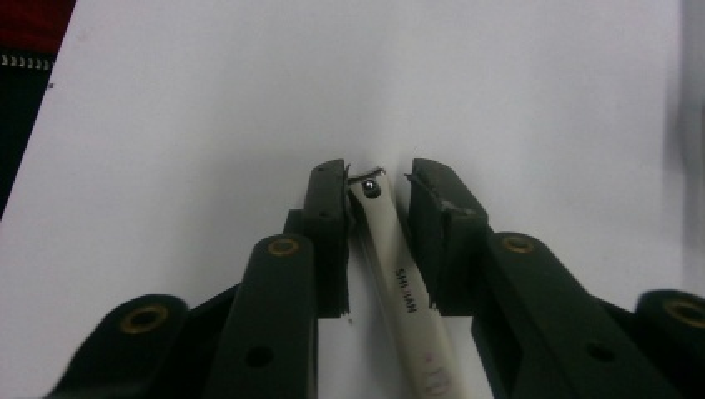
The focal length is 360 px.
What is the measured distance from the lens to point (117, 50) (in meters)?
0.121

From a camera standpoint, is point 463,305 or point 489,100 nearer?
point 463,305

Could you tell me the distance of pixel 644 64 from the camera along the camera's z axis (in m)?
0.115

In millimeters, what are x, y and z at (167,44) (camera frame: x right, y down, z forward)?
(-62, -53, 121)

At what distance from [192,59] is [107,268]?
0.071m

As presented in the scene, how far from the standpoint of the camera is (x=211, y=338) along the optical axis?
0.209 feet

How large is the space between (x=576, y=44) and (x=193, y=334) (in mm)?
137

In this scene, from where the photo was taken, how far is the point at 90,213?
109 mm

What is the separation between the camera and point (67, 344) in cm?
10.1

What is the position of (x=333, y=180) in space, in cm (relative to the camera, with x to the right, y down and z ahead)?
(-0.4, -0.5, 9.0)

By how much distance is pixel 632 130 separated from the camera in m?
0.111

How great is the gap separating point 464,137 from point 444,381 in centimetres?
6.9

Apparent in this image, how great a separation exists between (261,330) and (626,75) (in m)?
0.132

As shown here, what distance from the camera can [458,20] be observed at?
120 millimetres

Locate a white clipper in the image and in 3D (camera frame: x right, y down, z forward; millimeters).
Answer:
(399, 288), at (12, 22, 89)

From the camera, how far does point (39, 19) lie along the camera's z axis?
0.133 meters

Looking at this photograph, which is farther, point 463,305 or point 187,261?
point 187,261

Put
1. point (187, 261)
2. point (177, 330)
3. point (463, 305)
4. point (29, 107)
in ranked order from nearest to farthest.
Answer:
1. point (177, 330)
2. point (463, 305)
3. point (187, 261)
4. point (29, 107)
